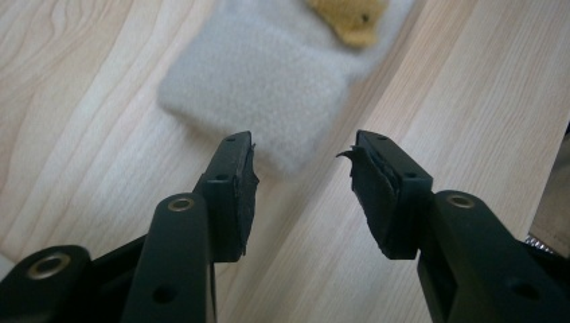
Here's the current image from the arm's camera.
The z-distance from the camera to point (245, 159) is 9.3 cm.
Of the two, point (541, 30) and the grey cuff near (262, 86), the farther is point (541, 30).
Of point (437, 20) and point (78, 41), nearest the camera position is point (78, 41).
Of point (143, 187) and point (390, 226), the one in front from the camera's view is point (390, 226).
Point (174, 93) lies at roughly 13.6 cm from the camera.
